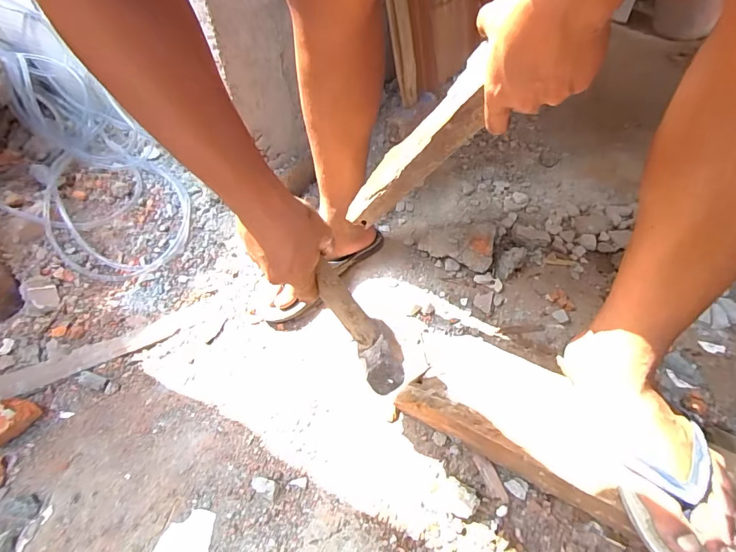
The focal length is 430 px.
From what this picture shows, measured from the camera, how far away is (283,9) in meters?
0.731

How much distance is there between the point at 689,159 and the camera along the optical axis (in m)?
0.329

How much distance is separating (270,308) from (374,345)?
11.87 inches

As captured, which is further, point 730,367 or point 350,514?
point 730,367

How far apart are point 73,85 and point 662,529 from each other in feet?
4.250

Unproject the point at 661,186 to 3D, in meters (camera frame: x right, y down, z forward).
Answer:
(0.241, -0.073, 0.350)

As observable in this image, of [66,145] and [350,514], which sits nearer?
[350,514]

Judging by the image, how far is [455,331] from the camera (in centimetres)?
67.5

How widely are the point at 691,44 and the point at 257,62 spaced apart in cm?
133.6

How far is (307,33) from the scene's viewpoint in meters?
0.496

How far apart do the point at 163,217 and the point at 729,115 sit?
84.1cm

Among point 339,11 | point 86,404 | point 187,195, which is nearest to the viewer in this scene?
point 339,11

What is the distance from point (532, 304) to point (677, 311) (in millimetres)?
305

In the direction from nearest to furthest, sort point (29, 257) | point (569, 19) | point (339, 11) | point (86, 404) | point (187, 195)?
1. point (569, 19)
2. point (339, 11)
3. point (86, 404)
4. point (29, 257)
5. point (187, 195)

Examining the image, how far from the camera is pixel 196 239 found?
815 millimetres

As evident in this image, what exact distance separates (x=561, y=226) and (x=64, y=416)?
0.863 m

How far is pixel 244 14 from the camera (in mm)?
678

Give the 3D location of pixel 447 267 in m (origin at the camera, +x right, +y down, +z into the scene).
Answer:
(0.139, -0.015, 0.749)

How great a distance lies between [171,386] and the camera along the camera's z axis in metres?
0.635

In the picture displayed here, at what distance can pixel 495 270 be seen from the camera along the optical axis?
0.734 m

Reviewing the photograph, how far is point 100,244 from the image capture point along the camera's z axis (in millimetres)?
768

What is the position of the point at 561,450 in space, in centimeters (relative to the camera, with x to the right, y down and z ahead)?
(22.6, 20.4, 50.0)
